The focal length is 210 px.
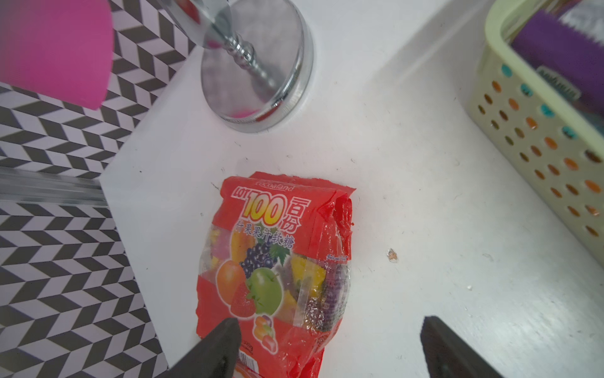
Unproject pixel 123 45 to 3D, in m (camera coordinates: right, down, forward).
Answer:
(-0.261, -0.195, 0.284)

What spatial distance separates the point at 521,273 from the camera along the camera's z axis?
0.18 meters

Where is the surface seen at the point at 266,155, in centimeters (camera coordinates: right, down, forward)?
(-6.7, -5.5, 27.9)

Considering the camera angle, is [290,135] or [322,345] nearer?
[322,345]

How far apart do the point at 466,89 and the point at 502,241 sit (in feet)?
0.44

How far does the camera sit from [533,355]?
169mm

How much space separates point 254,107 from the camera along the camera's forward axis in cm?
26.5

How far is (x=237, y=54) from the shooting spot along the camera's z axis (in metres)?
0.24

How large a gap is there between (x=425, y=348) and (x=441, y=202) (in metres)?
0.15

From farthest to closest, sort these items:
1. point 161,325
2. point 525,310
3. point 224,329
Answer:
1. point 161,325
2. point 525,310
3. point 224,329

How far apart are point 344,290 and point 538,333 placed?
158mm

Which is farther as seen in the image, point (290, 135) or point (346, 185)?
point (290, 135)

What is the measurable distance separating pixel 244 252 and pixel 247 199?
5.2 cm

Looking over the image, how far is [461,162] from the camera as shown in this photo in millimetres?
200

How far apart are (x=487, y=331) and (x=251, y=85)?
0.34 metres

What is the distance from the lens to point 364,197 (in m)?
0.23

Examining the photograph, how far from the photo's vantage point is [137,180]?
0.37 metres

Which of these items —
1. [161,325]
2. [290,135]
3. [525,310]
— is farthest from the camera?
[161,325]

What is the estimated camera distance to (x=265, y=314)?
190mm

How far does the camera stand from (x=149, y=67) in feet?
1.05

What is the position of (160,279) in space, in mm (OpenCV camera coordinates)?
(-250, 117, 335)

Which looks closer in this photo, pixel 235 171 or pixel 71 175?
pixel 235 171

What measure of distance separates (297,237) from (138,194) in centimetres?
34.4
